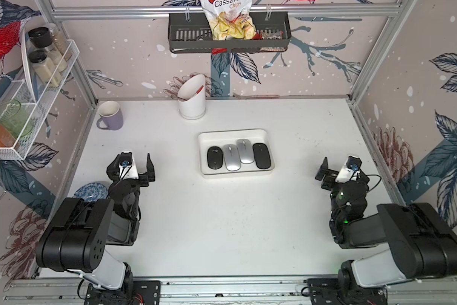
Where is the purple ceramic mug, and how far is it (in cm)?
(111, 116), 103.6 cm
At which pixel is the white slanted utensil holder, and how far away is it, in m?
(192, 97), 1.055 m
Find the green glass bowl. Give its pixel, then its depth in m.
(8, 113), 0.715 m
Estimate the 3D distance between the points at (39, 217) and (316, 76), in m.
1.19
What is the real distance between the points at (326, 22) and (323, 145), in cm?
46.3
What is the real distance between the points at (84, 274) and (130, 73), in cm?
84.6
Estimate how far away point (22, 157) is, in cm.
65.4
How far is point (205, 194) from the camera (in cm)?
95.4
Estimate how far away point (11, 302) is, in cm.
75.1
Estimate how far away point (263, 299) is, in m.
0.74
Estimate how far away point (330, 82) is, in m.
1.23
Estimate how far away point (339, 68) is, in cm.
119.3
